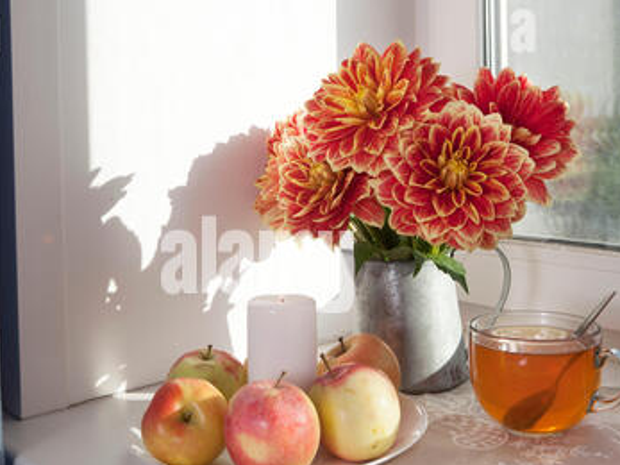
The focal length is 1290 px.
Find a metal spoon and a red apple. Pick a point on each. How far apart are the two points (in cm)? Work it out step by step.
Metal spoon: at (547, 396), depth ≈ 99.5 cm
Red apple: at (356, 412), depth ≈ 95.3 cm
Gap in the image plane ≈ 15.0 cm
Depth gap = 99.5 - 95.3 = 4.2 cm
Straight-line distance = sqrt(gap in the image plane^2 + depth gap^2) = sqrt(15.0^2 + 4.2^2) = 15.6 cm
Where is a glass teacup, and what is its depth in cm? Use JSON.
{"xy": [540, 371], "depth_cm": 99.2}
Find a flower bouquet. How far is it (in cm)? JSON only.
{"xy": [413, 188], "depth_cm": 102.2}
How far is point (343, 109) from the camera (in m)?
1.067
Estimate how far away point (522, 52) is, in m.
1.296
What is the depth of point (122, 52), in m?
1.099
